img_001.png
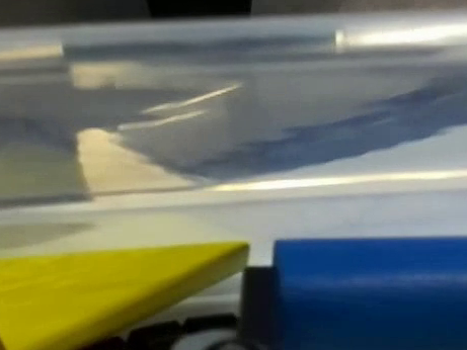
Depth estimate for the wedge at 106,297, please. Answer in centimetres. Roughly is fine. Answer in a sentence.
The distance between the lens and the wedge at 106,297 is 17 centimeters.

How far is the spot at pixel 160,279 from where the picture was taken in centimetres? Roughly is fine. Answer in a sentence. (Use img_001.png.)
The camera is separated from the spot at pixel 160,279 by 17 centimeters.

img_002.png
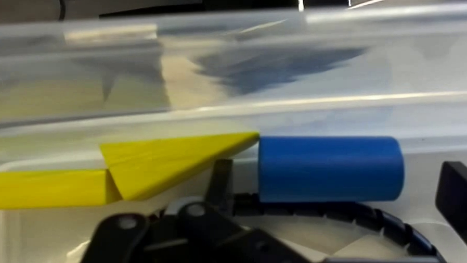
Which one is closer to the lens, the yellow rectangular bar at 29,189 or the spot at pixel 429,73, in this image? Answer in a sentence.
Looking at the yellow rectangular bar at 29,189 and the spot at pixel 429,73, what sits nearer the lens is the yellow rectangular bar at 29,189.

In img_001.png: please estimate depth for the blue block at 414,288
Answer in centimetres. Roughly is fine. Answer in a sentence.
From where the picture was taken, the blue block at 414,288 is about 15 centimeters away.

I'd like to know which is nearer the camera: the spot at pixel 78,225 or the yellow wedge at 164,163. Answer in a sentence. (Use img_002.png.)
Checking the spot at pixel 78,225 against the yellow wedge at 164,163, the one with less depth is the yellow wedge at 164,163.

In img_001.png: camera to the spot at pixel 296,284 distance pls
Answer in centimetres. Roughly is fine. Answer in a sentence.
In camera coordinates, the spot at pixel 296,284 has a depth of 15 centimeters.

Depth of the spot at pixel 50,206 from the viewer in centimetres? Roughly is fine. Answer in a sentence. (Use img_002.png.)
From the look of it, the spot at pixel 50,206 is 16 centimeters from the camera.

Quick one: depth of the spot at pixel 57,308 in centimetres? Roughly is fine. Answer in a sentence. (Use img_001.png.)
The spot at pixel 57,308 lies at roughly 17 centimeters from the camera.

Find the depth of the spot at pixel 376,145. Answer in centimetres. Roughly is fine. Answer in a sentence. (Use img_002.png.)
The depth of the spot at pixel 376,145 is 16 centimeters.

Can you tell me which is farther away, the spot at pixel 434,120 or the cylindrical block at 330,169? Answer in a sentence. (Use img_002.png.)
Of the spot at pixel 434,120 and the cylindrical block at 330,169, the one sitting further away is the spot at pixel 434,120.

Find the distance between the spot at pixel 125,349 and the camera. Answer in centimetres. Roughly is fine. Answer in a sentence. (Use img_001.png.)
The spot at pixel 125,349 is at a depth of 18 centimeters.

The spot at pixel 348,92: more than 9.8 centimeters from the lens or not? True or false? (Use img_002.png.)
True.

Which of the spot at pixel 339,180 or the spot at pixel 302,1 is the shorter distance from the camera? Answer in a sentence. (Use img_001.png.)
Of the spot at pixel 302,1 and the spot at pixel 339,180, the one nearer the lens is the spot at pixel 339,180.

